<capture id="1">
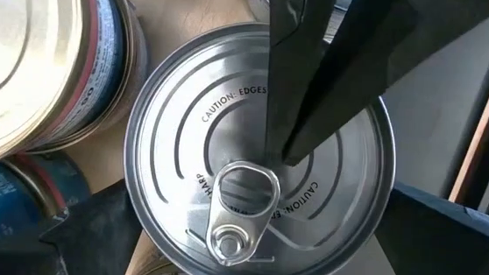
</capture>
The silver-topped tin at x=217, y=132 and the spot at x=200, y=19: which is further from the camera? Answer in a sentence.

That's the spot at x=200, y=19.

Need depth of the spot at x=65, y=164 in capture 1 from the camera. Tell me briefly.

About 6.0 inches from the camera.

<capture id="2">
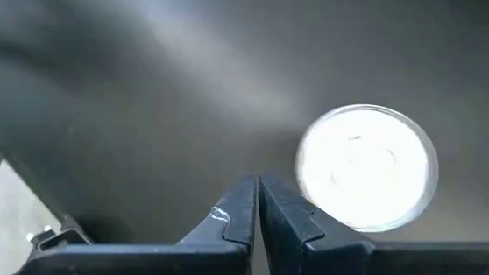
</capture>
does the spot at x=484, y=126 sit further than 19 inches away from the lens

No

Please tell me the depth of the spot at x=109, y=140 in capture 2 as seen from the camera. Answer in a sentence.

I'd estimate 11.8 inches.

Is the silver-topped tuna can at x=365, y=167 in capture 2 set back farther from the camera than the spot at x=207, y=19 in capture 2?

No

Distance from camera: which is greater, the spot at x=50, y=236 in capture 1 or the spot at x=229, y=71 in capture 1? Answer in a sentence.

I'd go with the spot at x=229, y=71 in capture 1.

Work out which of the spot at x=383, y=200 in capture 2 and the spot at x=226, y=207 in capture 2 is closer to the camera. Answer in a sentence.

The nearer one is the spot at x=226, y=207 in capture 2.

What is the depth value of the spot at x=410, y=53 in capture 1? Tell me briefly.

2.4 inches, roughly.

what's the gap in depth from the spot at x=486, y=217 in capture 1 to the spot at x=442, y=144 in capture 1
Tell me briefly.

6.3 inches behind.

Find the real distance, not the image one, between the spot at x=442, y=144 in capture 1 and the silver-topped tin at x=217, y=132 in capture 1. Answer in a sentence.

It's about 8.6 inches.

